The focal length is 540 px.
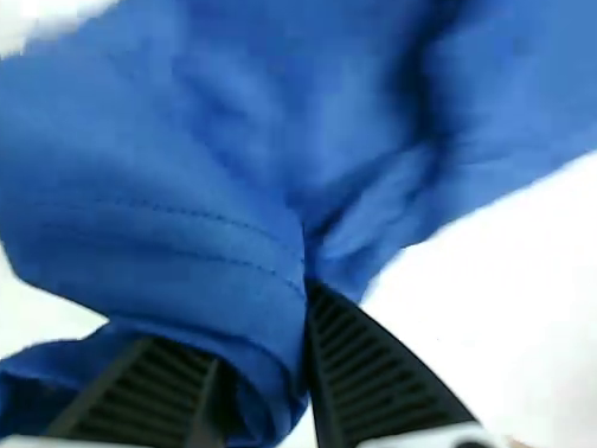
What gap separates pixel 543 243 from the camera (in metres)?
0.204

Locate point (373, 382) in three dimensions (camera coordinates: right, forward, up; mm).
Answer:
(13, 91, -26)

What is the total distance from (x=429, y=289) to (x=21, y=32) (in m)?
0.168

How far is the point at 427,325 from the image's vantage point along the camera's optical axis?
0.744 ft

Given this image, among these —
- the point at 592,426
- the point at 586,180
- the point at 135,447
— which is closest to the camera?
the point at 135,447

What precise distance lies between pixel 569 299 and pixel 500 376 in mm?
49

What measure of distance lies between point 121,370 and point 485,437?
0.058 metres

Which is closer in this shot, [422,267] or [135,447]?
[135,447]

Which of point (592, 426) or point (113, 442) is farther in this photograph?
point (592, 426)

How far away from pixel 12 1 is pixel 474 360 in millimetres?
219

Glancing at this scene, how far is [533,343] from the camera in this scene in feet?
0.768

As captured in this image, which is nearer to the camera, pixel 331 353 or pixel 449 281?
pixel 331 353

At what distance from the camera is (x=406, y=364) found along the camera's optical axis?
9.4 centimetres

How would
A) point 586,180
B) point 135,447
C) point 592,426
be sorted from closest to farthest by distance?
point 135,447 → point 586,180 → point 592,426

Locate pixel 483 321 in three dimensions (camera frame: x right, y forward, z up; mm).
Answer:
(77, 227, -40)

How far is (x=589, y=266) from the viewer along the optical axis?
21.1 centimetres

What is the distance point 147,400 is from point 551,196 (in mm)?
159

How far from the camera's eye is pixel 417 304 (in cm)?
22.0

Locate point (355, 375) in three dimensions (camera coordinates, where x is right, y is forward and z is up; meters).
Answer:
(0.010, 0.093, -0.026)

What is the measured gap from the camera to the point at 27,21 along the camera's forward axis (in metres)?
0.155

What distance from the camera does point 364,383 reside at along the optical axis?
91mm

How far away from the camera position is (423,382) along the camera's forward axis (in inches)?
3.56

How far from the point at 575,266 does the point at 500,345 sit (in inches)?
1.87
